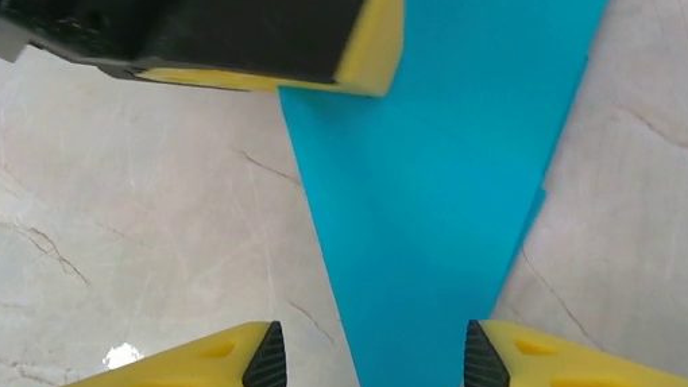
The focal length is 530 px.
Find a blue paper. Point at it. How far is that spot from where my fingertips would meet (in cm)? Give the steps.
Where the fingertips would meet: at (374, 348), depth ~ 9.3 cm
Blue paper: at (424, 174), depth ~ 15.7 cm
Ahead = object depth - fingertip depth = 15.7 - 9.3 = 6.4 cm
Right of the fingertips ~ 1.6 cm
Down from the fingertips ~ -2.7 cm
Total distance = sqrt(ahead**2 + right**2 + down**2) = sqrt(6.4**2 + 1.6**2 + (-2.7)**2) = 7.1 cm
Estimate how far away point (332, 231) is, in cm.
15.6
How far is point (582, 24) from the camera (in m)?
0.167
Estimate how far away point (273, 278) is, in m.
0.156
